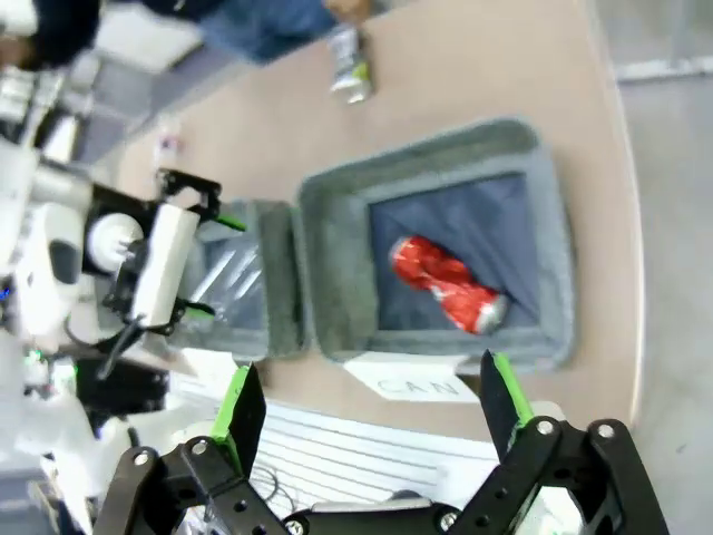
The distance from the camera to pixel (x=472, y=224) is 44cm.
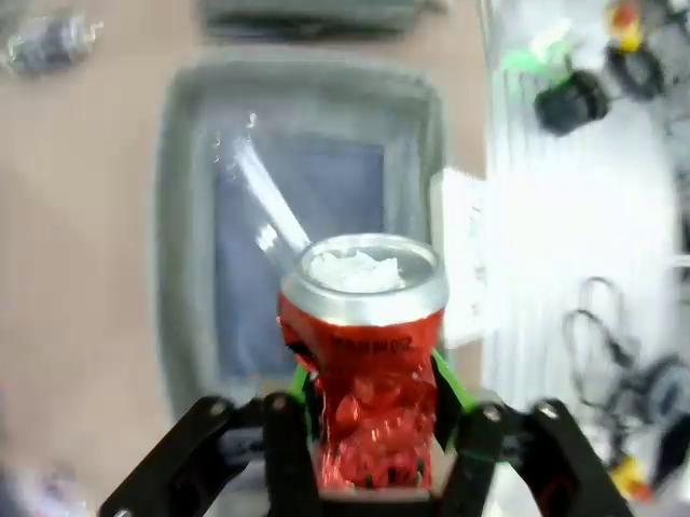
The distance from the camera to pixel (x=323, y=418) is 12cm.
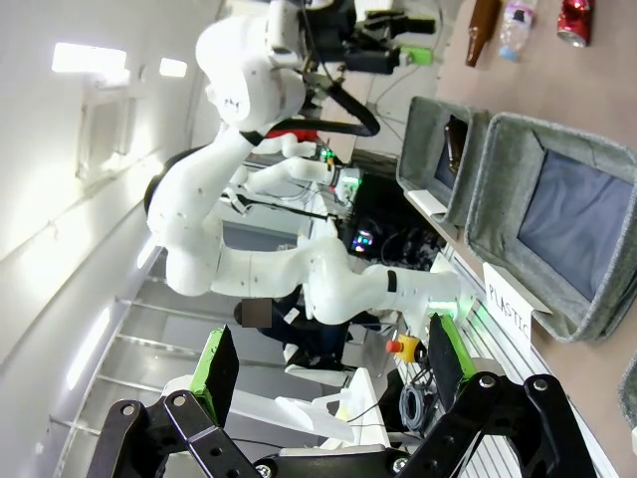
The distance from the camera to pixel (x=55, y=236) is 221cm.
